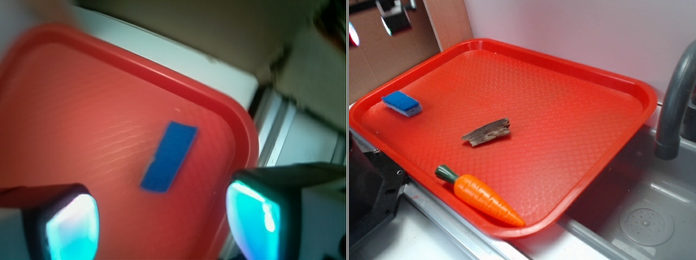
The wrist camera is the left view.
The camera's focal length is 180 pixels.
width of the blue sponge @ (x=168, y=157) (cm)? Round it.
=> roughly 3 cm
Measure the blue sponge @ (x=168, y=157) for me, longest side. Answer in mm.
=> close to 70 mm
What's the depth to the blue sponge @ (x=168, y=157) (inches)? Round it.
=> The blue sponge @ (x=168, y=157) sits about 7 in away.
